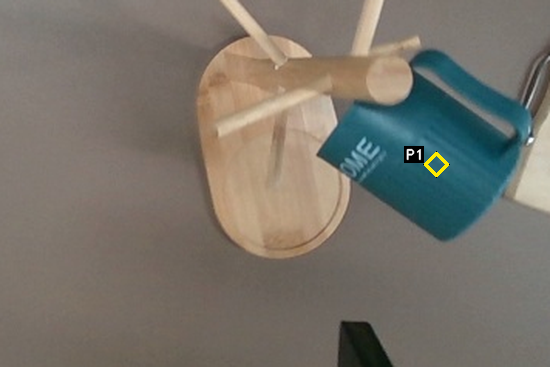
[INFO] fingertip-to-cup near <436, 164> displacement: Right by 14.5 cm; up by 2.7 cm; forward by 17.8 cm
